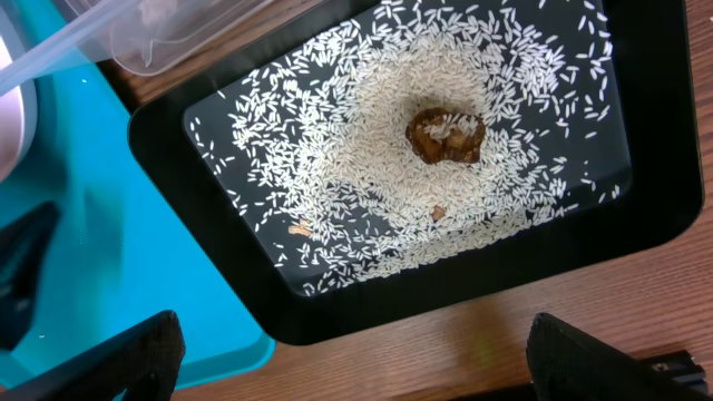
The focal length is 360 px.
To bring the tool in line with the black tray at 613,230, nudge it right.
In the pointing direction, the distance still to close between the jaws and the black tray at 613,230 is 12.3 centimeters.
